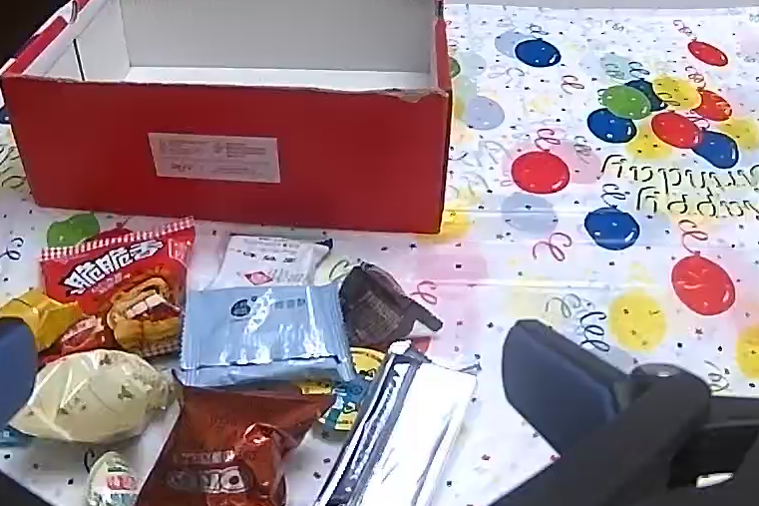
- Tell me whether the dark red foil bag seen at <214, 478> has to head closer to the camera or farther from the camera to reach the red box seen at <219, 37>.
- Farther.
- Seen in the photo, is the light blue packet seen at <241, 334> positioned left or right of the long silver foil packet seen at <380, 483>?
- Left.
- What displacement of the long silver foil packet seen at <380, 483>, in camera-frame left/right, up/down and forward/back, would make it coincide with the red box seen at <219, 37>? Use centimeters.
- 9.4 cm to the left / 24.6 cm up / 34.3 cm forward.
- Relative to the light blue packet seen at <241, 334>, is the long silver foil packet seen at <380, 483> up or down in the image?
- Down.
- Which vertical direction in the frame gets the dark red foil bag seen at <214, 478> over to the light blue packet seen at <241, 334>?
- Up.
